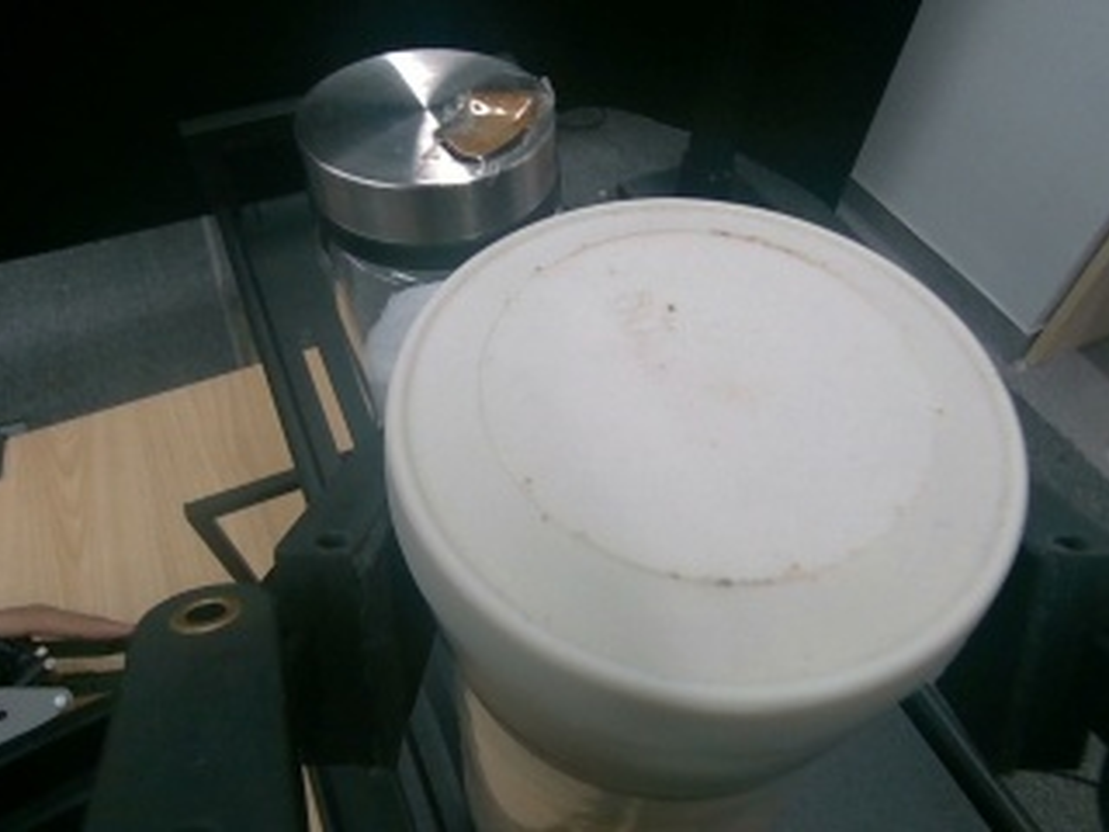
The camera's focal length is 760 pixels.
- To list the metal lid at (403, 192) after the white lid at (705, 452) when naming things across the image from one edge to the other, which edge, left or right, do you begin at?
- right
- Would sliding the white lid at (705, 452) a little leftward in the image bring it nearer to the metal lid at (403, 192)?
- yes
